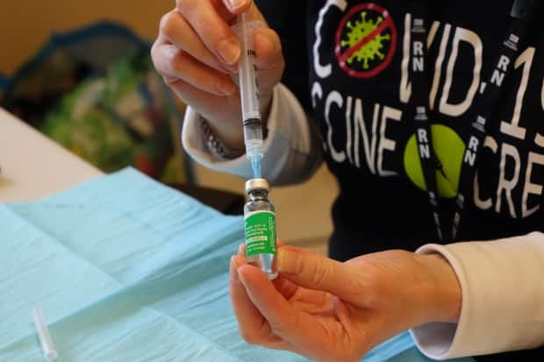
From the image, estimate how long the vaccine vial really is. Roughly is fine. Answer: 52 mm
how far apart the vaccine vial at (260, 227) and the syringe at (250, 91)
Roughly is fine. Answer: 129 mm
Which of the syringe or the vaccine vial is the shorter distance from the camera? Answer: the vaccine vial
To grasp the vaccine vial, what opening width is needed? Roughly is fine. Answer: 16 mm
